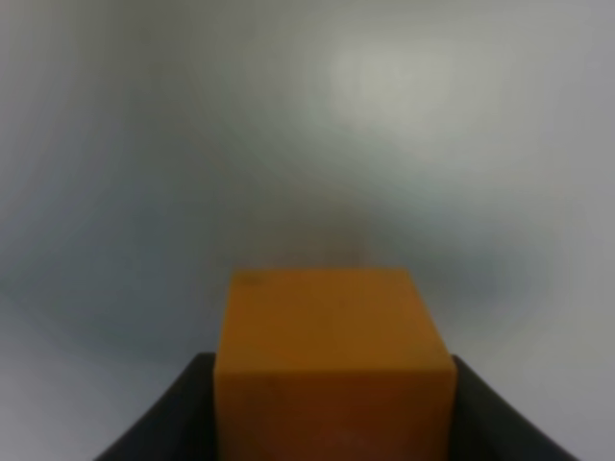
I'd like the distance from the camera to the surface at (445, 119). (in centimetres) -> Close to 15.7 centimetres.
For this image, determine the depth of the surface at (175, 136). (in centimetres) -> Somewhere near 15.4 centimetres.
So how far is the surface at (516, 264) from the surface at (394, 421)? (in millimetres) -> roughly 83 millimetres
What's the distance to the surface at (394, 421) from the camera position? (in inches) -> The camera is 4.3 inches from the surface at (394, 421).
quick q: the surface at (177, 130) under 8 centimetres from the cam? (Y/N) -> N
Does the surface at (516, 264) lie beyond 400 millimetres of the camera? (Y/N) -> N
